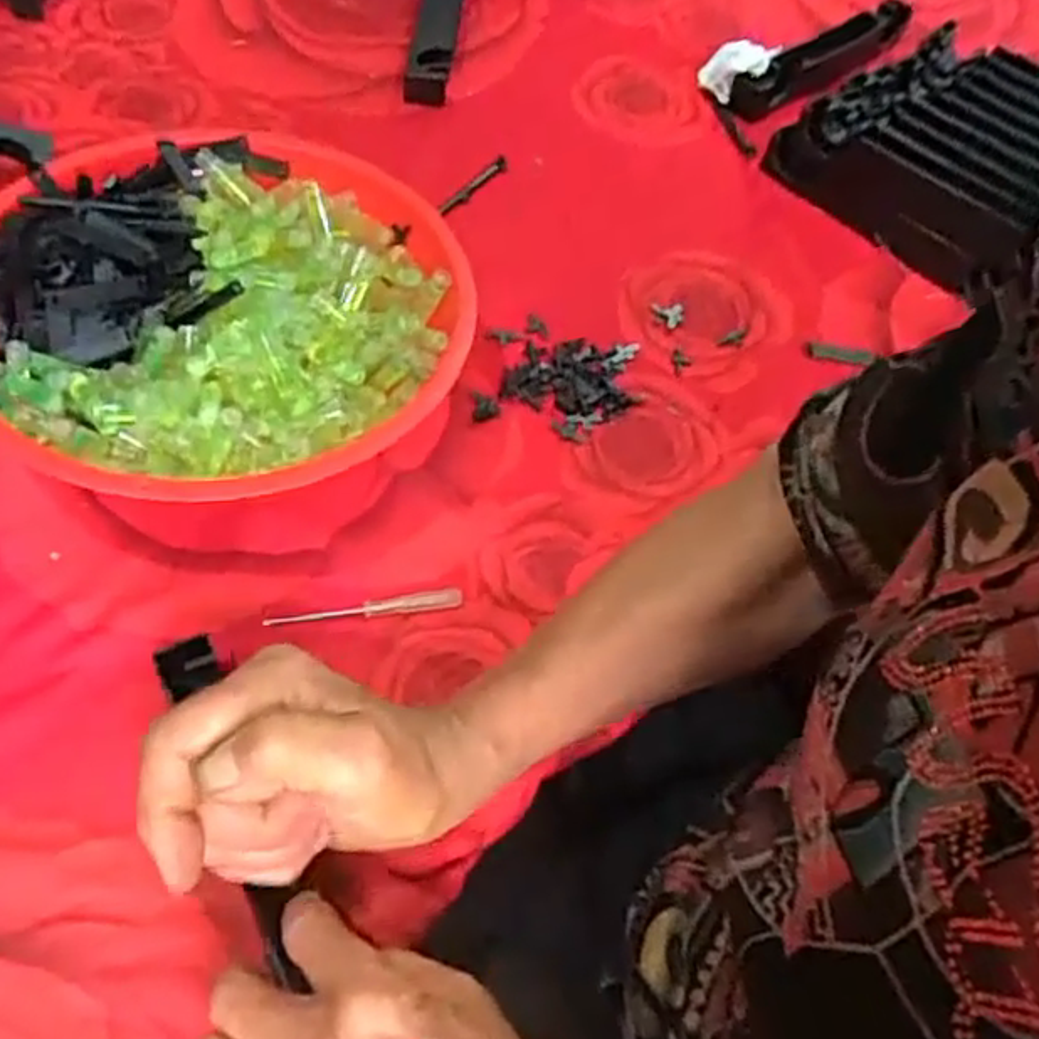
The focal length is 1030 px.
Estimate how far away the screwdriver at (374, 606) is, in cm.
46.5
